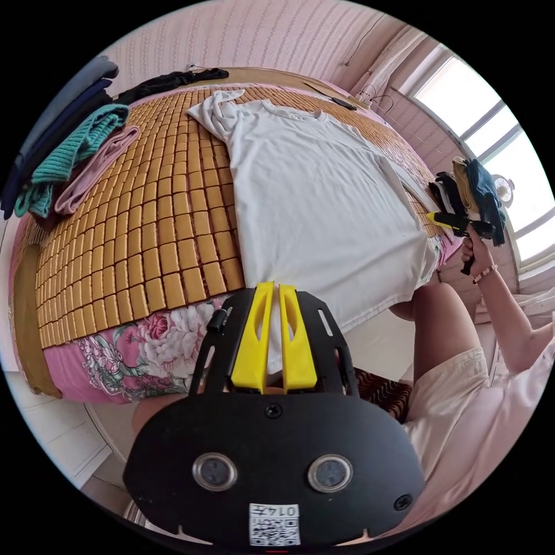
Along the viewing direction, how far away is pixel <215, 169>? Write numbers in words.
Two hundred seven millimetres.
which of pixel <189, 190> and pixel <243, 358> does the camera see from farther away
Pixel <189, 190>.
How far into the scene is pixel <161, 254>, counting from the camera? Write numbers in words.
One hundred sixty-one millimetres.
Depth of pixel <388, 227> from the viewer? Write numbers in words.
Two hundred sixty-eight millimetres.
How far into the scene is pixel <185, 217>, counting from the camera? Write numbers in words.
One hundred eighty millimetres.
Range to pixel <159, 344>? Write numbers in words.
One hundred forty-four millimetres.
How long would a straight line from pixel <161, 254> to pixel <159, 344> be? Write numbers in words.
One hundred three millimetres.
